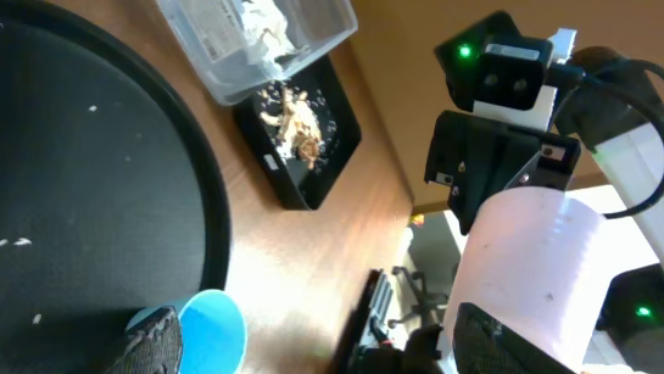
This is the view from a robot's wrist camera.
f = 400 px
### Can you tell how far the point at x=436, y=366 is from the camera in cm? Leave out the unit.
51.4

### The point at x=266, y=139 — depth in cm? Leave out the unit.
51.1

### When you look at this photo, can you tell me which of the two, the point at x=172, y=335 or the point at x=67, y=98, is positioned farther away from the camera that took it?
point at x=67, y=98

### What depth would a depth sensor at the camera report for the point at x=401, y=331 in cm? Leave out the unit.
75.4

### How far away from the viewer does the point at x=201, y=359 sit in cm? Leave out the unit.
33.5

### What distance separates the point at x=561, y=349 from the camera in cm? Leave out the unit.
17.8

